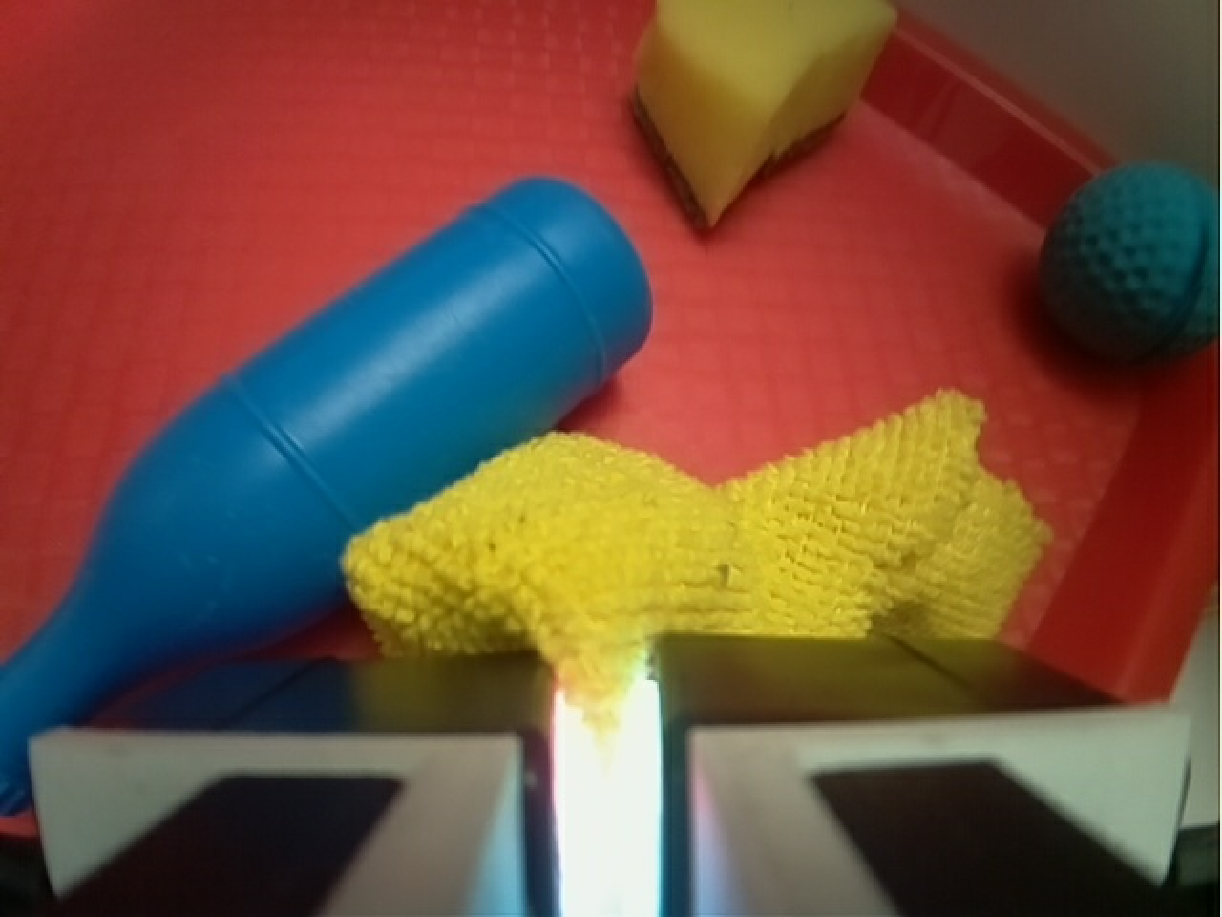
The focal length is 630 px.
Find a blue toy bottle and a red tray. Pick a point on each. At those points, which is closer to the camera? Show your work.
Blue toy bottle: pixel (464, 348), depth ≈ 8.2 cm
Red tray: pixel (214, 161), depth ≈ 12.7 cm
Compare the depths: 8.2 < 12.7
Closer: blue toy bottle
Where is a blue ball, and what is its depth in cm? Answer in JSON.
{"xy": [1131, 247], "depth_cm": 10.9}
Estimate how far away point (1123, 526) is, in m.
0.110
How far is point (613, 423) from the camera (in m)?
0.115
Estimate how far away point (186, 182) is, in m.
0.124
